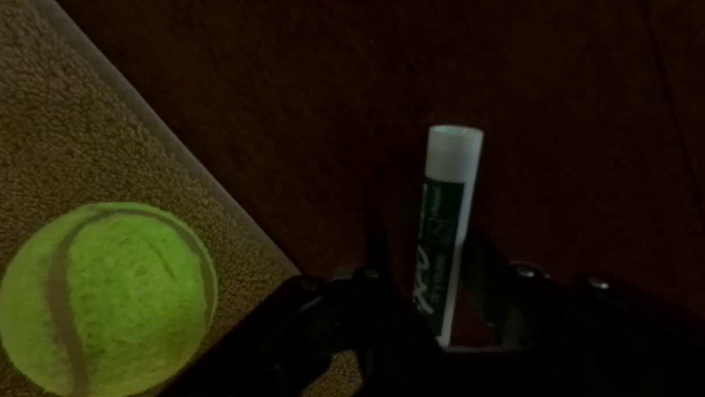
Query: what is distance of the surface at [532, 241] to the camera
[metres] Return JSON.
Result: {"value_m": 0.177}
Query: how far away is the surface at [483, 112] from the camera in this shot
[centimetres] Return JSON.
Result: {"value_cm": 15.6}
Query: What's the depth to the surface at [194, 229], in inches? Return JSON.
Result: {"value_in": 6.5}
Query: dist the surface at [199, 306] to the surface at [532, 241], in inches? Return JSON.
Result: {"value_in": 5.2}
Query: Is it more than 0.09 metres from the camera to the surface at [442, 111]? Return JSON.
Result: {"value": true}
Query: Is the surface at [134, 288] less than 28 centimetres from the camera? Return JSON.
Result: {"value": true}
